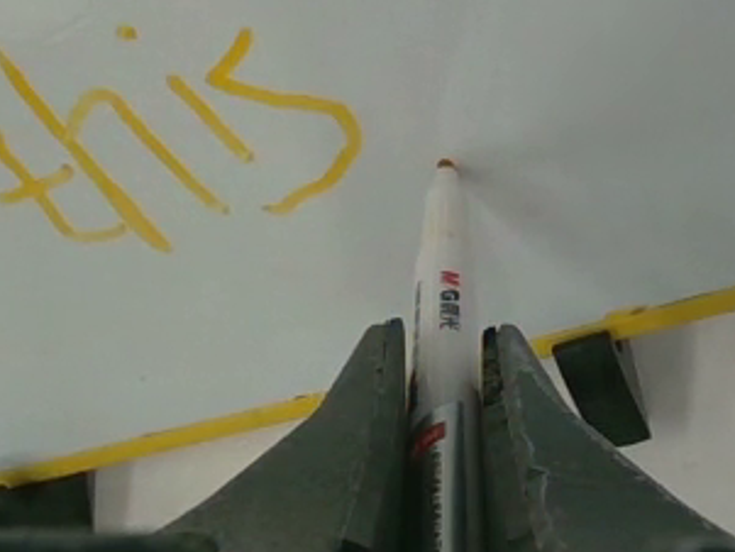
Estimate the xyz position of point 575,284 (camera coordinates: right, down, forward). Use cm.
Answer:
(4.6, 0.2, 22.8)

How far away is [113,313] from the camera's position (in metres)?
0.26

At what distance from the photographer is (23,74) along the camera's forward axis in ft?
0.72

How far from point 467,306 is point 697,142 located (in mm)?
82

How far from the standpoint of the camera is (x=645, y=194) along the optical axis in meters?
0.21

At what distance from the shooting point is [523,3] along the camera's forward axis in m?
0.19

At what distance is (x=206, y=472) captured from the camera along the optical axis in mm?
292

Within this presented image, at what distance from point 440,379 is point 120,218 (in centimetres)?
13.2

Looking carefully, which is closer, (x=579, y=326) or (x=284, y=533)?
(x=284, y=533)

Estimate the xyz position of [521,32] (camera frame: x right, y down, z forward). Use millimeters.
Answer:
(29, -45, 190)

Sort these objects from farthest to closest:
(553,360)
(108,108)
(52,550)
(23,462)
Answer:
(23,462)
(553,360)
(108,108)
(52,550)

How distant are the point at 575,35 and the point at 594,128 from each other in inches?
0.80

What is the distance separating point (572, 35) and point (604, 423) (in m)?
0.10

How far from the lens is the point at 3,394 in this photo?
27.7cm

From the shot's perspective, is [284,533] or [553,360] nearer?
[284,533]

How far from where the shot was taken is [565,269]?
0.739 feet

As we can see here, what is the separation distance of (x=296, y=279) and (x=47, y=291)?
0.06 meters

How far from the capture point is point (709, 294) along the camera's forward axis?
22.6 cm

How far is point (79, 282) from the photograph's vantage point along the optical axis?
0.829 feet

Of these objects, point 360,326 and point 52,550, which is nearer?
point 52,550

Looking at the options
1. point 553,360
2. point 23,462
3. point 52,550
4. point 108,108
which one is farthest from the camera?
point 23,462

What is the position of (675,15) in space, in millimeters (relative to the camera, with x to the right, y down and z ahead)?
(56, -47, 186)

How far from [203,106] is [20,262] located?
0.218ft
